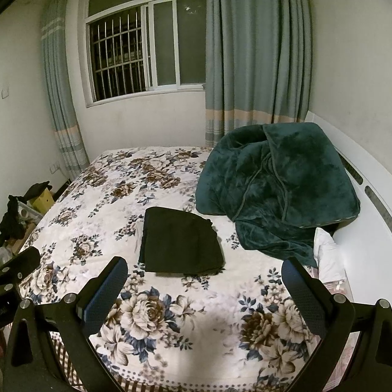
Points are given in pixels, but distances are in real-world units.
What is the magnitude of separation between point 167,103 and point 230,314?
186.9cm

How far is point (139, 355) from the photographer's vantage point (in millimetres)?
461

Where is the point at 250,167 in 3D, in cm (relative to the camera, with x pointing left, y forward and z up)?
(-32.4, 105.8, 16.9)

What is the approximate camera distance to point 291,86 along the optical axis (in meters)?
1.293

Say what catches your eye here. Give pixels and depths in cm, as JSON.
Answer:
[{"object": "white pillow", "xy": [327, 253], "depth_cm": 69.1}]

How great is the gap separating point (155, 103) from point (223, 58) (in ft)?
2.753

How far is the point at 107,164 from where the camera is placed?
5.159 feet

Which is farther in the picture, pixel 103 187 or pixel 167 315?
pixel 103 187

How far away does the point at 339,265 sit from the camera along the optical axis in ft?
2.181

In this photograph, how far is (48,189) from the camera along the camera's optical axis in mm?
1683

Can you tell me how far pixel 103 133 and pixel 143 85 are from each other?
76.6cm

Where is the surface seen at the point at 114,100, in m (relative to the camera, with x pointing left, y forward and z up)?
(0.951, 1.806, 1.116)

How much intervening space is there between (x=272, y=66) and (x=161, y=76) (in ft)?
3.612

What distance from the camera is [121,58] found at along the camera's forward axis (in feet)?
5.220

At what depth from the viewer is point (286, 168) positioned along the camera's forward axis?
36.45 inches

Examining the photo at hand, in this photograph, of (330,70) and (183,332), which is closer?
(183,332)

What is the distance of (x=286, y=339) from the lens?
0.470 meters

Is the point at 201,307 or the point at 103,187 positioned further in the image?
the point at 103,187
